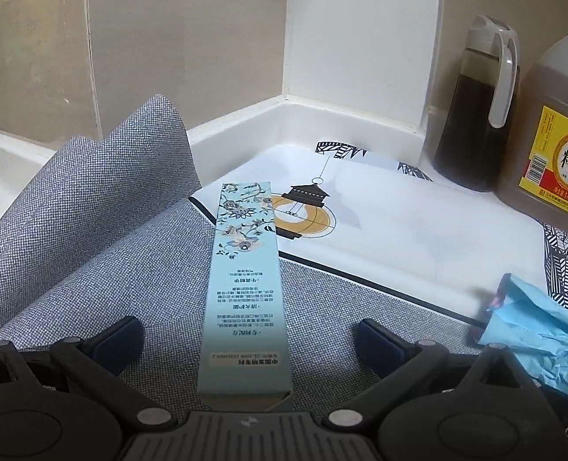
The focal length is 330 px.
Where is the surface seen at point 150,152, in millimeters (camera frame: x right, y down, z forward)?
(-74, -45, 170)

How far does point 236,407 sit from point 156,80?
7.34 inches

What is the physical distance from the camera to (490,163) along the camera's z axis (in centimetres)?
31.5

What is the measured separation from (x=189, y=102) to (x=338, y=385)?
203mm

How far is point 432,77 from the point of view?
272 mm

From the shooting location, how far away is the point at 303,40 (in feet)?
0.96

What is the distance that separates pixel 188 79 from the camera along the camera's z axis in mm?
206

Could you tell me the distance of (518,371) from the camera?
7.5 cm

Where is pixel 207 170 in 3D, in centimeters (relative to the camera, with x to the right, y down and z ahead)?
(-5.7, -4.7, 24.4)

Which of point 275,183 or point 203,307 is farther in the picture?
point 275,183

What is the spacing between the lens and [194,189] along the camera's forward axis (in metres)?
0.22

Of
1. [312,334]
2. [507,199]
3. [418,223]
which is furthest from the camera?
[507,199]

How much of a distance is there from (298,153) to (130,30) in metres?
0.21

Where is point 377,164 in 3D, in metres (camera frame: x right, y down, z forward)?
(0.090, -0.064, 0.304)

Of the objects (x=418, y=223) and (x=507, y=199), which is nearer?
(x=418, y=223)

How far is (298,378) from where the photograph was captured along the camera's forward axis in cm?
13.7

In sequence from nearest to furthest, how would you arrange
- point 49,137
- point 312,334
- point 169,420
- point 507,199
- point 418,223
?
point 169,420
point 312,334
point 49,137
point 418,223
point 507,199

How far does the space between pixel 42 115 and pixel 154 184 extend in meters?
0.11

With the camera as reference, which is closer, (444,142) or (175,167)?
(175,167)

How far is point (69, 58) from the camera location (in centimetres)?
13.9

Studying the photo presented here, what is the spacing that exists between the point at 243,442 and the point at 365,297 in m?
0.14

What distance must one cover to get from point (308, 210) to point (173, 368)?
6.20 inches

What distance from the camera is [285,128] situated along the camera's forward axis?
336mm
